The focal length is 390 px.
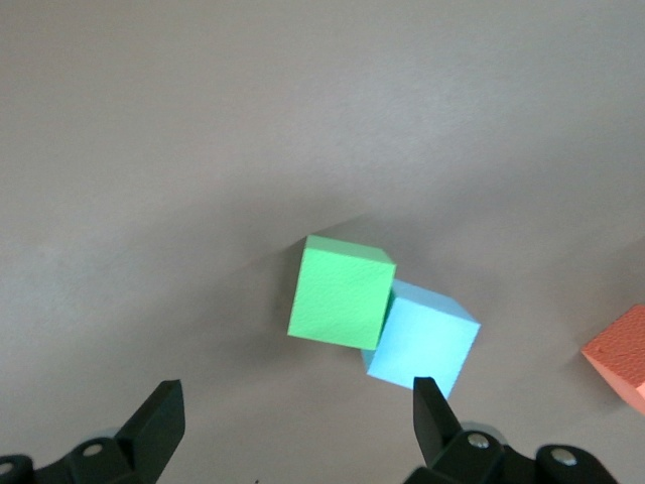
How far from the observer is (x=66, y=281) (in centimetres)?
31.1

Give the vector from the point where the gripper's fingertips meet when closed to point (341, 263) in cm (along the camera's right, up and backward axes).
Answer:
(2.1, 4.7, -8.8)

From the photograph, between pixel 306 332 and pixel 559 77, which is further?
pixel 559 77

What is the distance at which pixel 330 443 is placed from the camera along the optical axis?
1.105 feet

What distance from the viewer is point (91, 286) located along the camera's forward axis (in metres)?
0.312

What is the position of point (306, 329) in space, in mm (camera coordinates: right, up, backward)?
(-12, -57, -259)

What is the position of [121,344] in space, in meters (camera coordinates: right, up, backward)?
(-0.168, -0.083, -0.320)

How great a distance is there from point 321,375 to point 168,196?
0.625 feet

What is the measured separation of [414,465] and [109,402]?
0.269 meters

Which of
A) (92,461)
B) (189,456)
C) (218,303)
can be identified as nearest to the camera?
(92,461)

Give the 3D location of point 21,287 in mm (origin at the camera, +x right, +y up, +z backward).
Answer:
(-244, -36, -311)

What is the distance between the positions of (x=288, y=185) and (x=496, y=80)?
174mm

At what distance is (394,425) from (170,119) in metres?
0.308

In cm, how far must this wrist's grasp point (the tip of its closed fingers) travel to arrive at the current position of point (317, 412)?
18.8

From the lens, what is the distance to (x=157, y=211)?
0.302m

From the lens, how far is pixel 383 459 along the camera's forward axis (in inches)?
13.38

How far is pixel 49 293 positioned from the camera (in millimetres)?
312

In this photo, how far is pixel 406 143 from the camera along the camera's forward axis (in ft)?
0.970

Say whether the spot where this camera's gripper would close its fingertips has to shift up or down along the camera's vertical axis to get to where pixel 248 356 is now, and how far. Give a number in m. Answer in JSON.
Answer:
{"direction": "down", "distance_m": 0.034}

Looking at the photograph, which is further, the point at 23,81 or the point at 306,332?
the point at 23,81

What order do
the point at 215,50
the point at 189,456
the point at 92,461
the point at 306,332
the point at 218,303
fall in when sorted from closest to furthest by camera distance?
the point at 92,461, the point at 306,332, the point at 215,50, the point at 218,303, the point at 189,456

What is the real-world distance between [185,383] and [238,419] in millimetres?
54

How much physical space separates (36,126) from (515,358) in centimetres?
42.1

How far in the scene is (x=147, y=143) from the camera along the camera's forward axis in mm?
294

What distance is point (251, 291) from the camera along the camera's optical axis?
31.4 cm

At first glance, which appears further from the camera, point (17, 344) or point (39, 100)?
point (17, 344)

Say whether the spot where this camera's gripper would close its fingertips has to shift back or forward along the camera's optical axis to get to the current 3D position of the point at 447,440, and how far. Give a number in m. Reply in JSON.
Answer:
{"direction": "back", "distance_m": 0.051}
